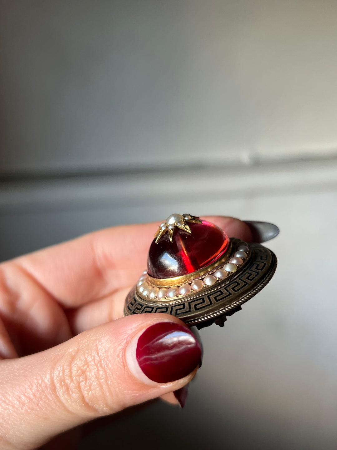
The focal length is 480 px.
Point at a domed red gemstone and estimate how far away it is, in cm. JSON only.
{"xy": [186, 250], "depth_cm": 10.6}
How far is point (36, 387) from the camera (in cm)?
10.0
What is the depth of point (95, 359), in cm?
9.6
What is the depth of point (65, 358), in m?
0.099
